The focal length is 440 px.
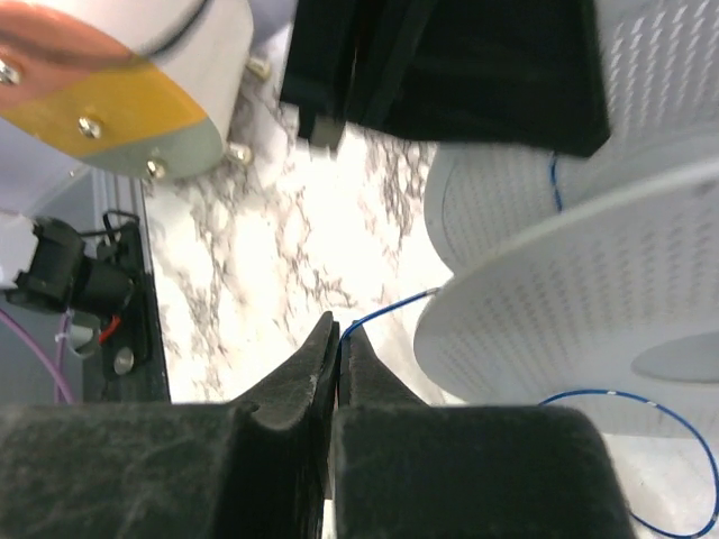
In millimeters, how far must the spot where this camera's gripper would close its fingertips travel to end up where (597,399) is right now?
102

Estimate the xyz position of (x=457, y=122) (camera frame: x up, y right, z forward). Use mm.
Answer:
(43, 27, 126)

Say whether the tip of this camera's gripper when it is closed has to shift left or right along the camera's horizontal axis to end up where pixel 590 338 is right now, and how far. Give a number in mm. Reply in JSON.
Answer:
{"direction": "right", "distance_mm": 71}

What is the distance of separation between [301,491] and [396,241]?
1.133ft

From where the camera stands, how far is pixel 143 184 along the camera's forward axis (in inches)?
23.58

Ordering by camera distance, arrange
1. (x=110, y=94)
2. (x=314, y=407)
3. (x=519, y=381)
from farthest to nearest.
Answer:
(x=110, y=94), (x=519, y=381), (x=314, y=407)

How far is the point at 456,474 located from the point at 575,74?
0.401 ft

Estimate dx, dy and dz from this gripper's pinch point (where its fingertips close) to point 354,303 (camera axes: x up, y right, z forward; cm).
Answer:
(-0.8, -0.2, 24.5)

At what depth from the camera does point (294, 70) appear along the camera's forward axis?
0.09m

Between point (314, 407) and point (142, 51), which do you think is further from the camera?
point (142, 51)

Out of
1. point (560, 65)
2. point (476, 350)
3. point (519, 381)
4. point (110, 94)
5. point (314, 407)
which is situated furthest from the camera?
point (110, 94)

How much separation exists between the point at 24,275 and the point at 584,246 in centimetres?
48.0

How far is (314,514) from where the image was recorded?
67mm

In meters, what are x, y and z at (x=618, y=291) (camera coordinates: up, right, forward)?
(-0.004, 0.060, 0.103)

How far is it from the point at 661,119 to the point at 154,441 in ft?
0.53

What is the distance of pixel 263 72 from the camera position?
21.39 inches

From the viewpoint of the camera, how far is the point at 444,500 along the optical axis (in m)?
0.03

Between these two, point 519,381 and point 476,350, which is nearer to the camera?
point 476,350

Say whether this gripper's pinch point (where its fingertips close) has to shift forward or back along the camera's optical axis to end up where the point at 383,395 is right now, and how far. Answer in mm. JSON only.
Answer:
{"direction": "back", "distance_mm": 67}

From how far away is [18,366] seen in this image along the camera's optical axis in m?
0.60

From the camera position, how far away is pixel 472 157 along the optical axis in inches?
6.22

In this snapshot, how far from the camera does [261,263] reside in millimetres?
458

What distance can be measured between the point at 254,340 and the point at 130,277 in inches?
8.11

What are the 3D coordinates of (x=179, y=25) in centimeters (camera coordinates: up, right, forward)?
(22.7, -16.8, 39.9)

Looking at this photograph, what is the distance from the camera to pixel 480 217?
0.589 feet

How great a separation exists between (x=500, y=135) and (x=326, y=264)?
0.30m

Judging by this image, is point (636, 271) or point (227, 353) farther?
point (227, 353)
